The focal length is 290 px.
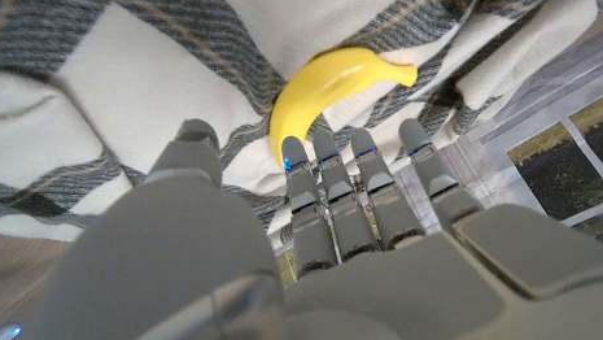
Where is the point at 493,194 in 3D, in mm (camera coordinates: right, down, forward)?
(308, 35, 432)

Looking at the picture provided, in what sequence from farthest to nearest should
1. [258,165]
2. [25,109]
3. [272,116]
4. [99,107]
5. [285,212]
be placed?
1. [285,212]
2. [258,165]
3. [272,116]
4. [99,107]
5. [25,109]

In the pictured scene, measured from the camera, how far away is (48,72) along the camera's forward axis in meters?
0.173

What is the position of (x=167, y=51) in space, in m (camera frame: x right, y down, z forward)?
(-0.079, -0.065, 0.188)

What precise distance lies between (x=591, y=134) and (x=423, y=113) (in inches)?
10.11

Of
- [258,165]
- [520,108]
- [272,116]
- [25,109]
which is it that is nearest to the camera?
[25,109]

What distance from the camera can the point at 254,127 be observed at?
0.268 meters

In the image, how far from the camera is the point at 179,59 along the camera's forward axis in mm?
194

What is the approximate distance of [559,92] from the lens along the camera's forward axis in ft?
1.344

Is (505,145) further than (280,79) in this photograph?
Yes

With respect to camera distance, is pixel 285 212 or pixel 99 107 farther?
pixel 285 212

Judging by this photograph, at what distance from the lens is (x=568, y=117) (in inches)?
15.65

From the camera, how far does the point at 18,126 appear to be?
0.184 m

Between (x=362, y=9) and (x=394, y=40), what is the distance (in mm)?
35

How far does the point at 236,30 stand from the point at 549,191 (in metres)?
0.466

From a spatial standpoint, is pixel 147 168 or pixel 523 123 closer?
pixel 147 168

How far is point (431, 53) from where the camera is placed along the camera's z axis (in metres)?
0.224

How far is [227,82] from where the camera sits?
0.720 ft

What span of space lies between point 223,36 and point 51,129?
4.63 inches

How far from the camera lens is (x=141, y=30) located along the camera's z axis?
0.173m

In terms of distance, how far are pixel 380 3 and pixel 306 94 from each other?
0.254ft

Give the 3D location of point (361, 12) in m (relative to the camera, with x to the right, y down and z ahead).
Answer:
(0.040, -0.095, 0.193)

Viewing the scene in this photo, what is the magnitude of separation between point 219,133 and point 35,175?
0.128m
